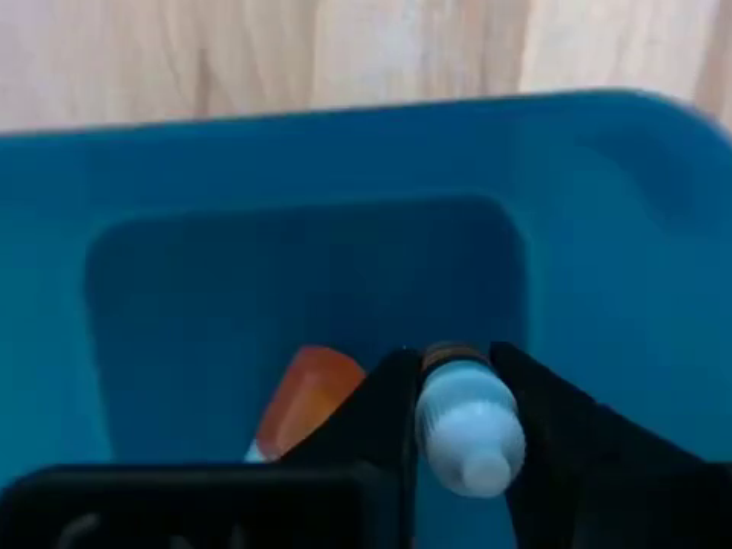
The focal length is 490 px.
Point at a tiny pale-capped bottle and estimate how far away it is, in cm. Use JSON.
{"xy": [467, 430], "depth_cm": 7.5}
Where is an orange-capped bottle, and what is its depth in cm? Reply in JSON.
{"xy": [308, 392], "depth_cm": 12.2}
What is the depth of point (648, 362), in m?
0.13
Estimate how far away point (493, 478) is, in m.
0.07
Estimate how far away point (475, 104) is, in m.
0.12
